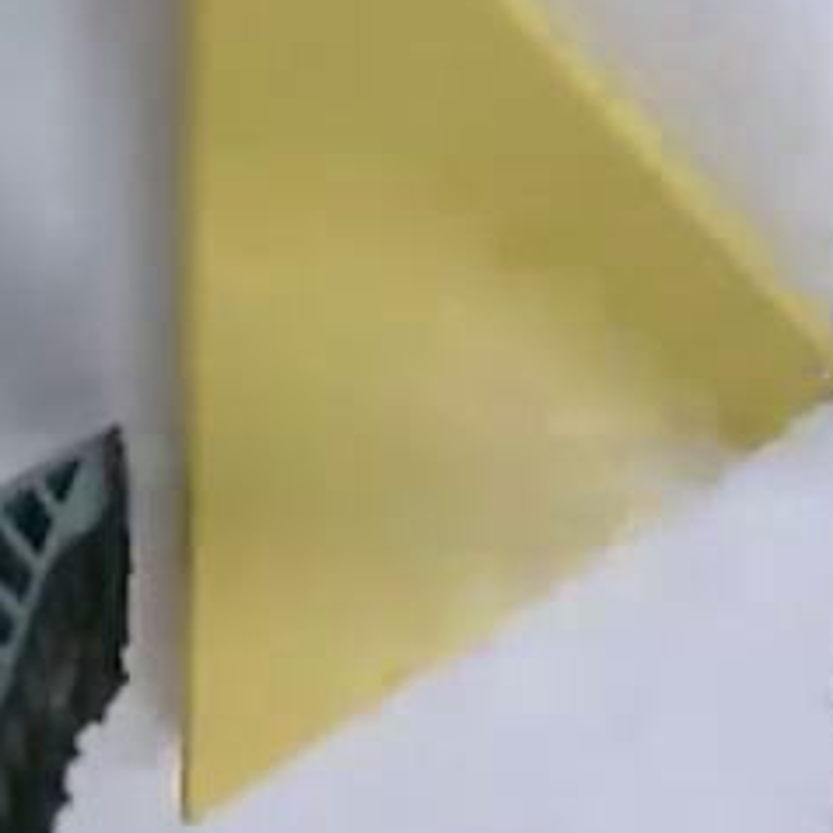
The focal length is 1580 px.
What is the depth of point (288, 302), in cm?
12.2
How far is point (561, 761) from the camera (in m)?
0.15
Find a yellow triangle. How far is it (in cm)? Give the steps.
Location: (407, 281)
Opposite edges: (180, 236), (750, 236)
Apparent span = 750 − 180 = 570 px
Actual span ≈ 4.4 cm
Distance = focal length × actual span ÷ apparent span = 1580 × 4.4 ÷ 570 = 12.2 cm
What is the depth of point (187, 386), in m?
0.13
